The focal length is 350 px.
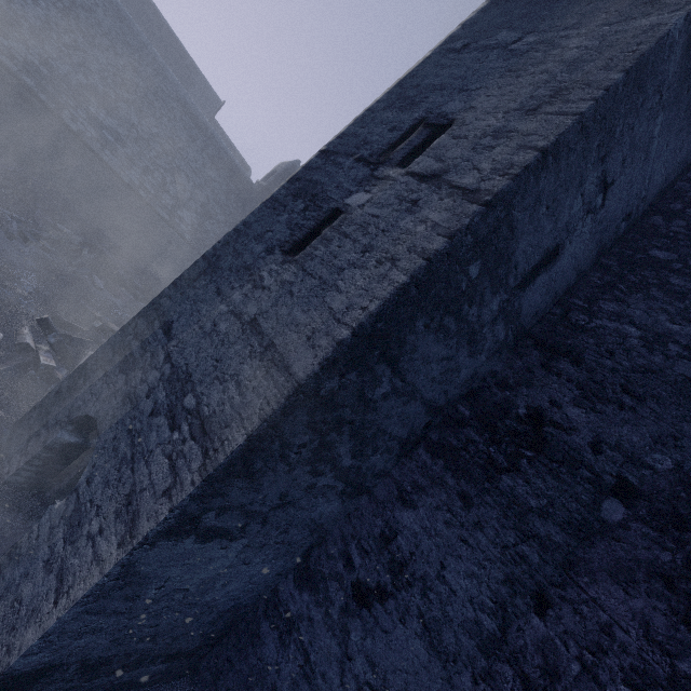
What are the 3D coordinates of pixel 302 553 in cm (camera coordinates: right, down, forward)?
(-55, 270, 449)

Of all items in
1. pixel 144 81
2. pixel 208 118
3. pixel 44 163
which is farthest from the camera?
pixel 208 118

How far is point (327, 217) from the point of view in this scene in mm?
4176

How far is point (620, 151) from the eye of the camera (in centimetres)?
380

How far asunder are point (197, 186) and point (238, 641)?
2354 cm

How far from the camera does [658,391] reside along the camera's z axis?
3807 millimetres

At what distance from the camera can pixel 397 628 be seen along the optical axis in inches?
147

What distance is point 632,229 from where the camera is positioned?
16.4 ft

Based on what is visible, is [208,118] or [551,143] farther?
[208,118]

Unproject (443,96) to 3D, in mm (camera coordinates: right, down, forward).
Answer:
(1269, -3233, 4488)

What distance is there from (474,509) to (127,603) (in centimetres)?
359

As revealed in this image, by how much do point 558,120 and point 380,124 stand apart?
8.00ft

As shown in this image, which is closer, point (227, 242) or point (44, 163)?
point (227, 242)

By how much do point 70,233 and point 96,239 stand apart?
190 cm

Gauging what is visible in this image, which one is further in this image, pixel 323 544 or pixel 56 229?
pixel 56 229

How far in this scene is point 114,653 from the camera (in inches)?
133

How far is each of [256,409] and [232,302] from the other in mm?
1640

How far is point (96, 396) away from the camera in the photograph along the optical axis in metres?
4.38

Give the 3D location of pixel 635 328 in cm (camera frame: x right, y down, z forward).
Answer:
(357, -21, 426)

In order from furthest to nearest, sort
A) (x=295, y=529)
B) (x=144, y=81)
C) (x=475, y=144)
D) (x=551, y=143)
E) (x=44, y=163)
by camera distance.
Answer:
1. (x=144, y=81)
2. (x=44, y=163)
3. (x=295, y=529)
4. (x=475, y=144)
5. (x=551, y=143)

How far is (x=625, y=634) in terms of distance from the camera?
271 cm

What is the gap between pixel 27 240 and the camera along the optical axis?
10438 mm

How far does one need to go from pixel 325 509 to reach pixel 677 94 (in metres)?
6.22
